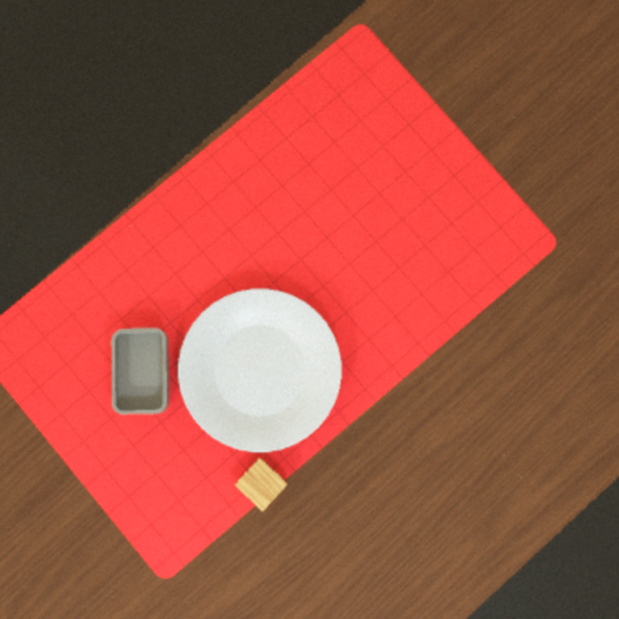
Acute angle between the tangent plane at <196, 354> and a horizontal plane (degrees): 28 deg
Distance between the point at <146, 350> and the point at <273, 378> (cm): 16 centimetres
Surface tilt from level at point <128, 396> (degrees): 0 deg
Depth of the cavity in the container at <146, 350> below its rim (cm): 2 centimetres
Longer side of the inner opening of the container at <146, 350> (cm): 10 centimetres
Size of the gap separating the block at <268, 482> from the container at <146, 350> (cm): 13 centimetres
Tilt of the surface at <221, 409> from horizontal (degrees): 23 deg
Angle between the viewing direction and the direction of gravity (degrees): 7 deg
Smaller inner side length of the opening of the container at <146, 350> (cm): 6 centimetres
